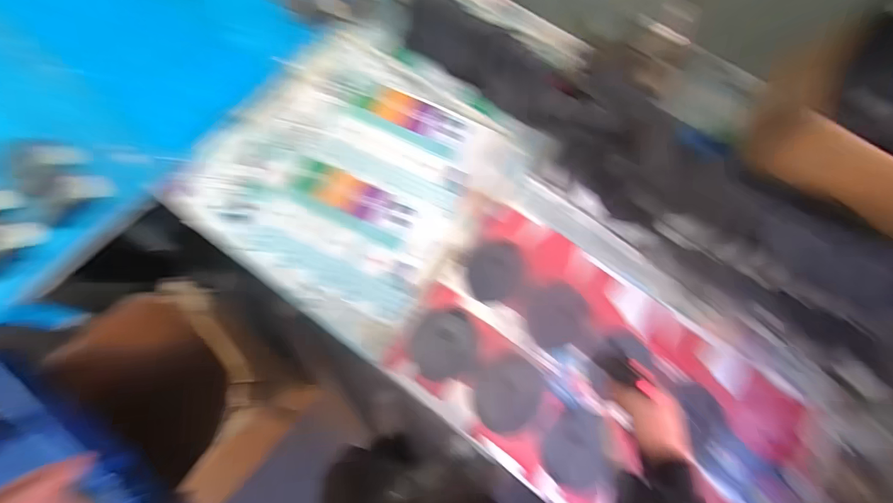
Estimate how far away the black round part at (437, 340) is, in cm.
76.5
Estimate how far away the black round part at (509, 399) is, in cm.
74.0
